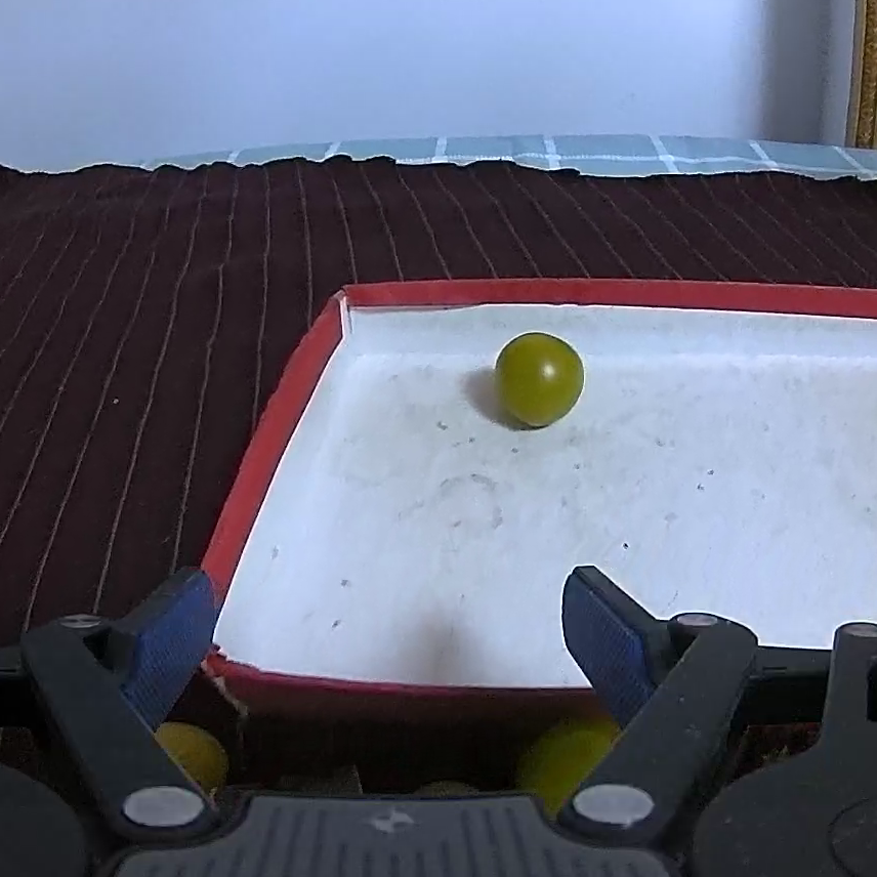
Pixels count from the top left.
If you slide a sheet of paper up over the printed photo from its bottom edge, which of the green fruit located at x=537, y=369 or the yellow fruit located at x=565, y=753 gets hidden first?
the yellow fruit
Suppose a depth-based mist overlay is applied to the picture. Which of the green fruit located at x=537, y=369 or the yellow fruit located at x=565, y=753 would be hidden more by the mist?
the green fruit
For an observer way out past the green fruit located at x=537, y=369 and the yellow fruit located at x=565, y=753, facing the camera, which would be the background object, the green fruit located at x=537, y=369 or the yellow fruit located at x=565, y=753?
the yellow fruit
